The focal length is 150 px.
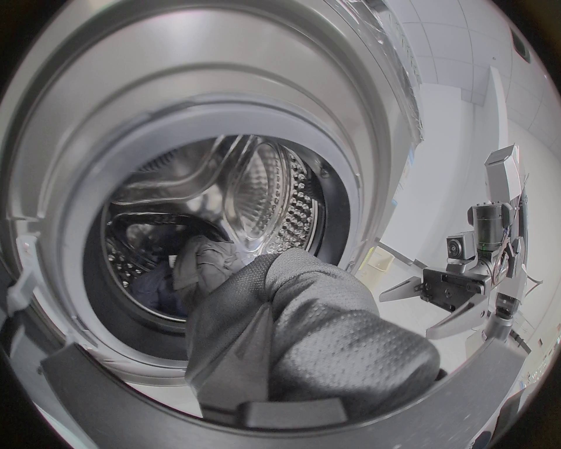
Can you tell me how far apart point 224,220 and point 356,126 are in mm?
359

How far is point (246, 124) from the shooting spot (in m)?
0.066

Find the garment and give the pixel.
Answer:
(315, 327)

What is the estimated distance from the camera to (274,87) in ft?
0.226

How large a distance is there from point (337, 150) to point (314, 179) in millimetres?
72

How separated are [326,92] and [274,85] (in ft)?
0.145

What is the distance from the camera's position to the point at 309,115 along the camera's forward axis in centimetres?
8.5

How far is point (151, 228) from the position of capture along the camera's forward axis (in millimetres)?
304

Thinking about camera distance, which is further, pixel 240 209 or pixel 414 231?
pixel 414 231

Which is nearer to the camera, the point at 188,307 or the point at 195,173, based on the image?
the point at 188,307

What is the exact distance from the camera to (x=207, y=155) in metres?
0.303

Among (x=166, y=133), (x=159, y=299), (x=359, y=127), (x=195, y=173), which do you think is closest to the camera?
(x=166, y=133)

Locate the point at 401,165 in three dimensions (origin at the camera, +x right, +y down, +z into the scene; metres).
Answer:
(0.205, -0.097, 0.201)

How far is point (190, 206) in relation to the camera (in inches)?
12.78

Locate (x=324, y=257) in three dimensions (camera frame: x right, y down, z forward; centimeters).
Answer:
(7.7, 5.7, 24.6)

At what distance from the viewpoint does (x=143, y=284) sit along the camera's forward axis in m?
0.233

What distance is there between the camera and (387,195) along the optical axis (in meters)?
0.212

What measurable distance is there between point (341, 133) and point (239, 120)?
0.299ft
